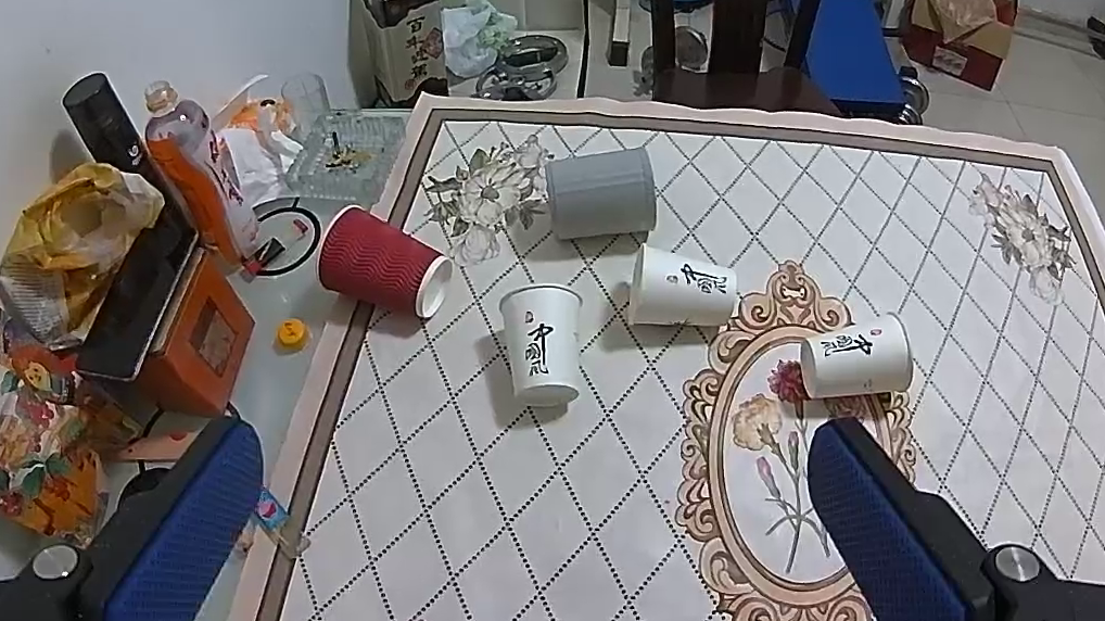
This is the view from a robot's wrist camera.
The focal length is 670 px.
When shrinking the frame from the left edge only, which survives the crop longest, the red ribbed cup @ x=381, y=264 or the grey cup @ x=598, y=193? The grey cup
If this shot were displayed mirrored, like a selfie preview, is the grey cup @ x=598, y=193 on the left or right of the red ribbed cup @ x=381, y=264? Left
